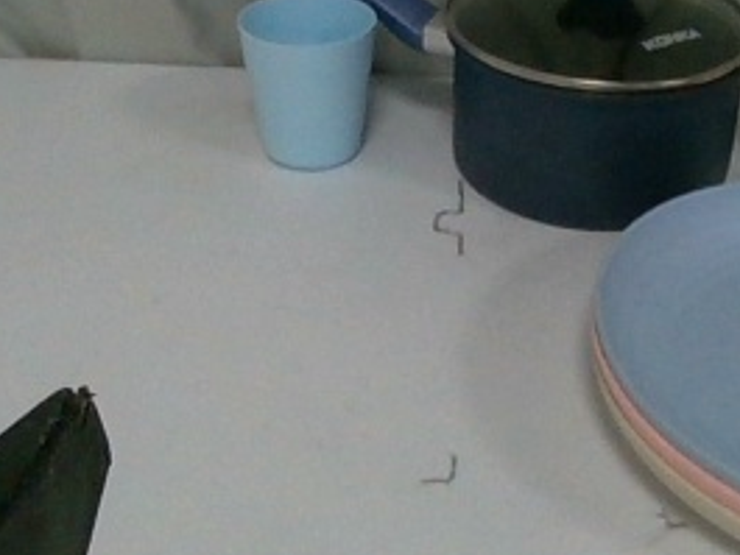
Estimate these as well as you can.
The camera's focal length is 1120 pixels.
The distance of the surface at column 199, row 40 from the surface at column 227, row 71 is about 3.1 cm.
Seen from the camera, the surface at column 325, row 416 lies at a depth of 47.2 cm.
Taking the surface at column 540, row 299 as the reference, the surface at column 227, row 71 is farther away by 20.9 cm.
